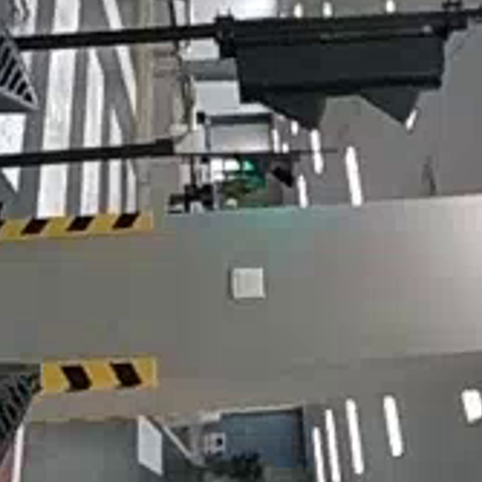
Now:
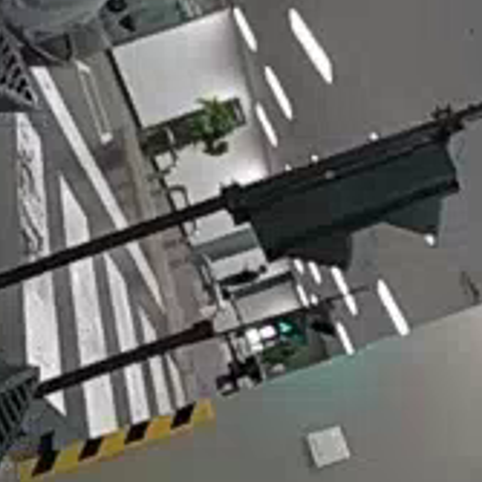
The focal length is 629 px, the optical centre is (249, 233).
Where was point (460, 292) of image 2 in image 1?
[419, 182]
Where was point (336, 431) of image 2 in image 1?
[258, 272]
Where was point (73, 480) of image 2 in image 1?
[11, 249]
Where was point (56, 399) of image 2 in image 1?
[11, 174]
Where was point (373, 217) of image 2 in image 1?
[353, 89]
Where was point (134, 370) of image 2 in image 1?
[92, 167]
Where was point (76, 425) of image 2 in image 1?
[25, 202]
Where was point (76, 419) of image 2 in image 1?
[27, 197]
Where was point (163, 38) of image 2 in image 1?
out of view
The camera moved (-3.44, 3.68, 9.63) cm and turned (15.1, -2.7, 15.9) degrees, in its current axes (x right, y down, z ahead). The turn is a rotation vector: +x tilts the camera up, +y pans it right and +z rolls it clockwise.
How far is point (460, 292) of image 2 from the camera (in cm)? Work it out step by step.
In image 1: (419, 182)
Lens distortion: small
Corrected for the turn = (419, 182) rotated by (-15.1, 2.7, -15.9) degrees = (454, 297)
Shift in x = 454 - 460 = -6 px, too small to triangulate
Depth by eye ≈ 493.4 cm
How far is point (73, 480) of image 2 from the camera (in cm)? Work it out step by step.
In image 1: (11, 249)
Lens distortion: small
Corrected for the turn = (11, 249) rotated by (-15.1, 2.7, -15.9) degrees = (69, 481)
Shift in x = 69 - 73 = -4 px, too small to triangulate
Depth by eye ≈ 237.5 cm
